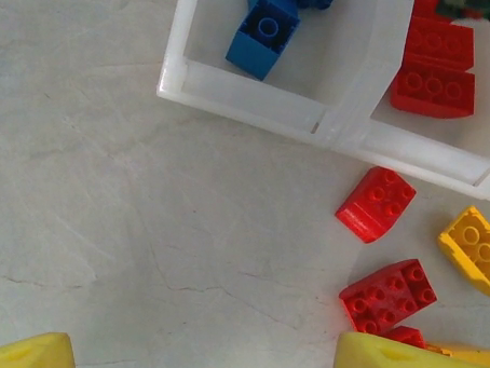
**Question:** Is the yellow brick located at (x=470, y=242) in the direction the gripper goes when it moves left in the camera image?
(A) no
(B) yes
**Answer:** A

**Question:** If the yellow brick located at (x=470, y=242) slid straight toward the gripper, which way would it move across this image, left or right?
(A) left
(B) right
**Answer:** A

